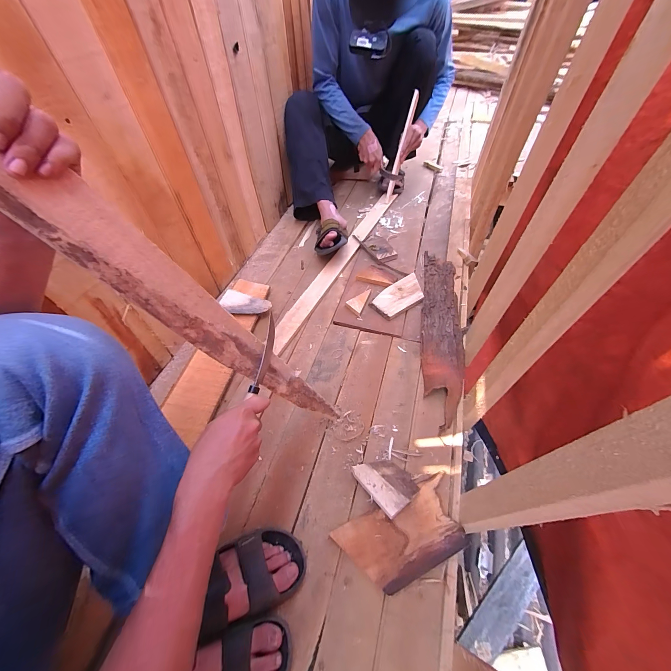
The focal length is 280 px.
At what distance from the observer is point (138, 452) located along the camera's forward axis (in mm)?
321

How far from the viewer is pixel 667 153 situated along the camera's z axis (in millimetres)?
235

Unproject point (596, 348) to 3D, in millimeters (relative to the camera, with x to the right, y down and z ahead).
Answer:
(646, 31, 702)

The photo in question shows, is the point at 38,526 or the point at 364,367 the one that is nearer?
the point at 38,526

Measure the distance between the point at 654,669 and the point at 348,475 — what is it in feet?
1.39

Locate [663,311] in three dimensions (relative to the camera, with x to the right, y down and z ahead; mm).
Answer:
(674, -49, 584)

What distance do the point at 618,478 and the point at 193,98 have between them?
94.4cm

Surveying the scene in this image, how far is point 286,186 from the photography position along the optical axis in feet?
3.74

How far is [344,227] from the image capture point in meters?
1.04

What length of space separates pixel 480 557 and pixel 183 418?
1.01m

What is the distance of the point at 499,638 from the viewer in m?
0.75

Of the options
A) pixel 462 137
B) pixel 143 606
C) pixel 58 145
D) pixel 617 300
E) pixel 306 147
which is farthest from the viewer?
pixel 462 137

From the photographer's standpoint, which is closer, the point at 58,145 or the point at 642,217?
the point at 58,145

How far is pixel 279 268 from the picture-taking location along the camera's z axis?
0.95 m

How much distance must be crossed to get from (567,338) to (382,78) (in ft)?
3.64

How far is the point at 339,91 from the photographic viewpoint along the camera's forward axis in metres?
1.04

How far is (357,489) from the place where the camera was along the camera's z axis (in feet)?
1.81

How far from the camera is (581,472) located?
0.26m

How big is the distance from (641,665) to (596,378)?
0.55 m

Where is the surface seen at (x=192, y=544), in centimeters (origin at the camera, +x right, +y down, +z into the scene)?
(-14.2, 20.7, 28.1)

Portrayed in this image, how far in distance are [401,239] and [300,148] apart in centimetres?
50.9

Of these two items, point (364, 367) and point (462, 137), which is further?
point (462, 137)

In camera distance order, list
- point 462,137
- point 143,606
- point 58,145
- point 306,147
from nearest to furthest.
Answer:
point 58,145 < point 143,606 < point 306,147 < point 462,137
